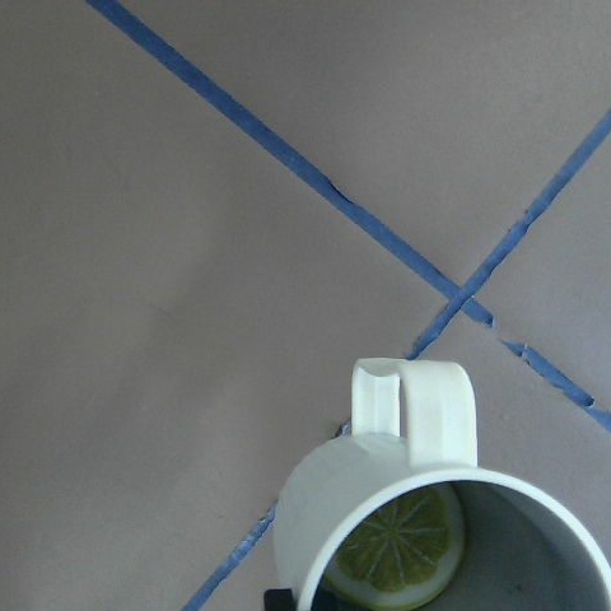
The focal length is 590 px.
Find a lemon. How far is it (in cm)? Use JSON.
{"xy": [397, 560], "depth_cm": 21.1}
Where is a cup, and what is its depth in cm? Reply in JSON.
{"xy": [532, 556], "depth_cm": 17.7}
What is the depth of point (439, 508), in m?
0.21
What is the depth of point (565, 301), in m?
0.37
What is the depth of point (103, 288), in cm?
33.6
